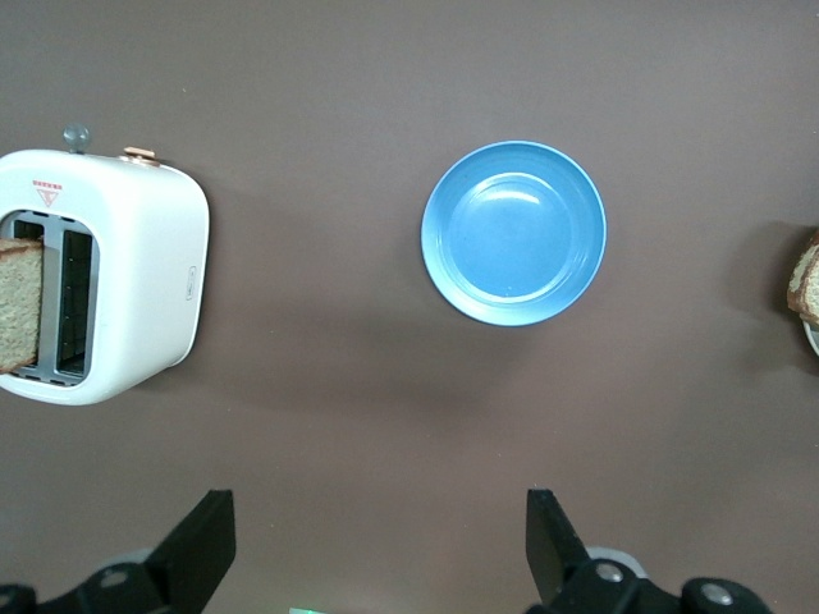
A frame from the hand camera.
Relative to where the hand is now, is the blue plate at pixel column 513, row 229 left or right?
Right
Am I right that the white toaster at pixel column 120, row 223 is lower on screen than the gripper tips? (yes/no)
No
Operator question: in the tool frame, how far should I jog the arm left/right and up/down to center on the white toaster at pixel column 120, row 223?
Left: 237 millimetres, up: 115 millimetres
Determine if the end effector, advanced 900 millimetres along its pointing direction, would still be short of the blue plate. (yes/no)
No
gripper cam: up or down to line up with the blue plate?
Up
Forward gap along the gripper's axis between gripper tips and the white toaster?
261 millimetres
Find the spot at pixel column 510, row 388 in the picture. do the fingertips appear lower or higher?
Lower
